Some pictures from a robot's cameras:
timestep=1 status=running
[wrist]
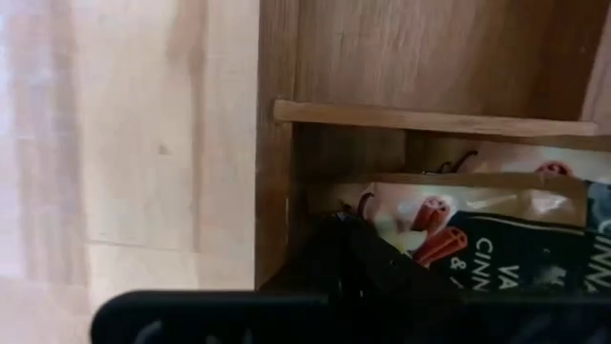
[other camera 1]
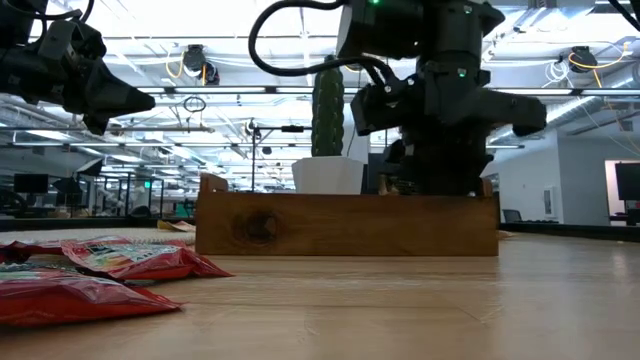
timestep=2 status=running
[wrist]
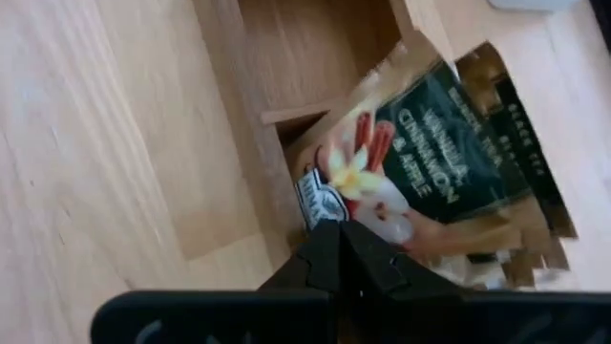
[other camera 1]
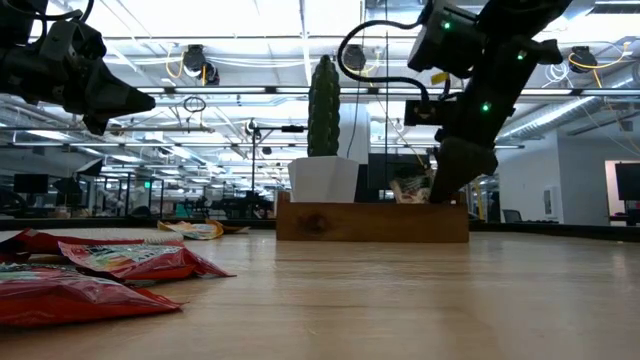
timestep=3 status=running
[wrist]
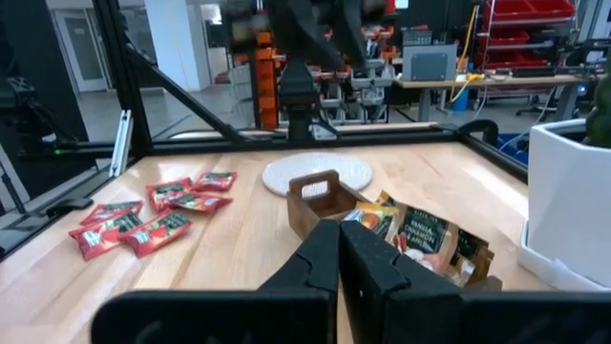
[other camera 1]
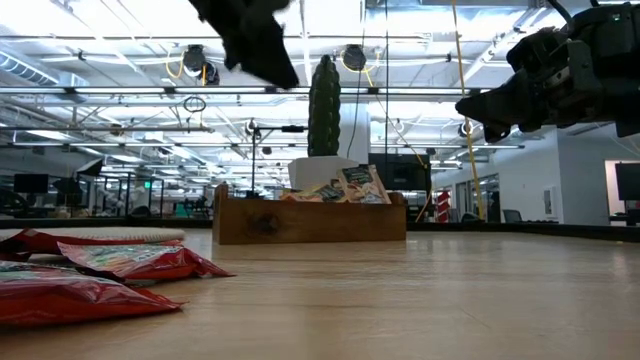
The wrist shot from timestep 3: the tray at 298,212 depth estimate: 38.4 centimetres
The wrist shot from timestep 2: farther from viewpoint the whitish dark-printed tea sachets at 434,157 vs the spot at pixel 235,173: the spot at pixel 235,173
